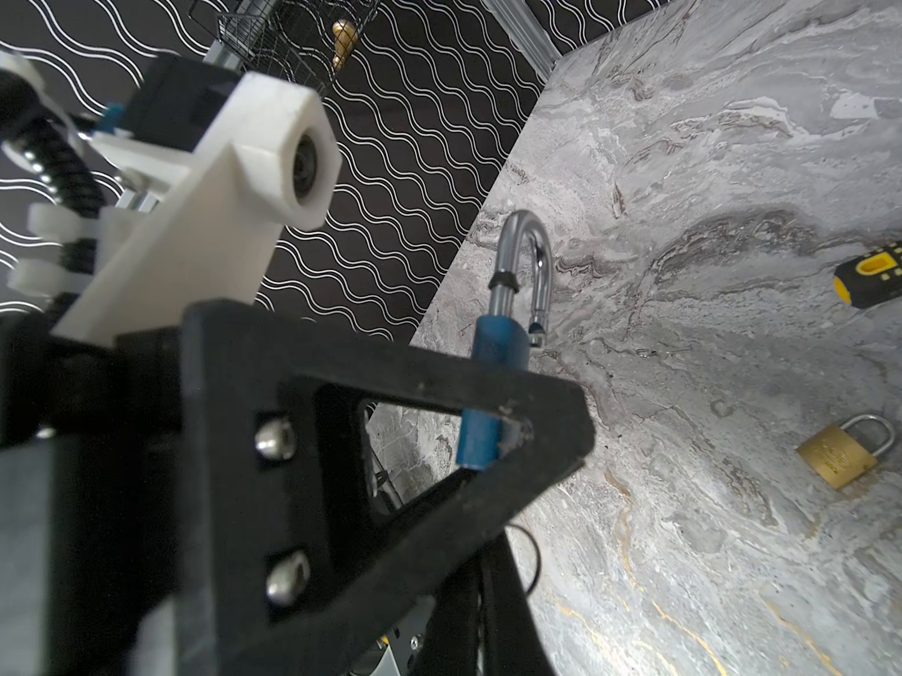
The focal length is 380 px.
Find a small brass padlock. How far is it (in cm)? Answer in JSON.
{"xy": [831, 452], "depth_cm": 20.4}
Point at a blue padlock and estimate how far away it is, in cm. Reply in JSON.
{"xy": [504, 341], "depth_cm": 9.4}
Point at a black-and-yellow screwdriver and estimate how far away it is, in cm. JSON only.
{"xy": [895, 273], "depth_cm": 20.4}
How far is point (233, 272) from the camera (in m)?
0.106
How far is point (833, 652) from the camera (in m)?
0.183
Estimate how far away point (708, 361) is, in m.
0.280
